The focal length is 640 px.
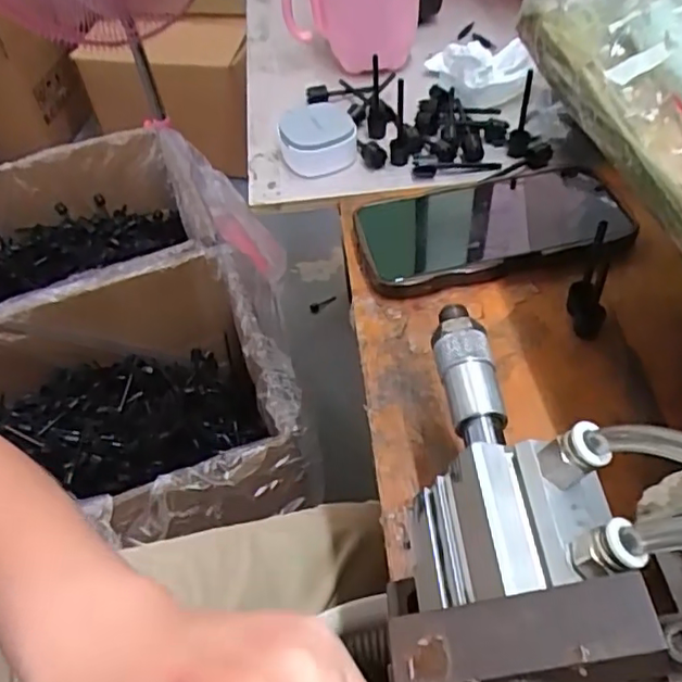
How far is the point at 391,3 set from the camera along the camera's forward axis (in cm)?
51.8

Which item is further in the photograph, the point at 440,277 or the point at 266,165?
the point at 266,165

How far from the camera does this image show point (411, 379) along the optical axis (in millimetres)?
349

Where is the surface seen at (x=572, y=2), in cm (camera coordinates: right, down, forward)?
(11.3, -16.5, 31.3)

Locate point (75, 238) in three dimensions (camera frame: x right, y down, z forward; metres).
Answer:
(-0.409, -0.158, 0.990)

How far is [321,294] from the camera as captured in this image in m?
1.37

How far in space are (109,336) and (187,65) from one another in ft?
2.81

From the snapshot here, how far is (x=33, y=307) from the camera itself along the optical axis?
0.78m

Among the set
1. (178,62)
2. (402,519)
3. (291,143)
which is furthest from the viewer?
(178,62)

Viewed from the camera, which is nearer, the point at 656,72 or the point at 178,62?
the point at 656,72

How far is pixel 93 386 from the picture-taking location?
2.916 ft

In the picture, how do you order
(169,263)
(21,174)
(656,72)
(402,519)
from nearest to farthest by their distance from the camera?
(656,72)
(402,519)
(169,263)
(21,174)

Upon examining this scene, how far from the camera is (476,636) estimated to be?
0.569ft

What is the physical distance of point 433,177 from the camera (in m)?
0.45

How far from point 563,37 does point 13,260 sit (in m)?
0.96

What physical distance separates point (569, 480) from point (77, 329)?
0.74 metres

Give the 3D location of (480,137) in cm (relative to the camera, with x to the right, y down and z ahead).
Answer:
(10.4, -15.1, 47.7)

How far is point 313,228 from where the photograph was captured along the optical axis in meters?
1.34

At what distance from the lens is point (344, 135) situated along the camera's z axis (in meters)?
0.46

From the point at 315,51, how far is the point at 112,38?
0.56 m

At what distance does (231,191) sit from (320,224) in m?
0.27

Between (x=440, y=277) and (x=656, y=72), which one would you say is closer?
(x=656, y=72)

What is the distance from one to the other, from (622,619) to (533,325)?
0.726ft
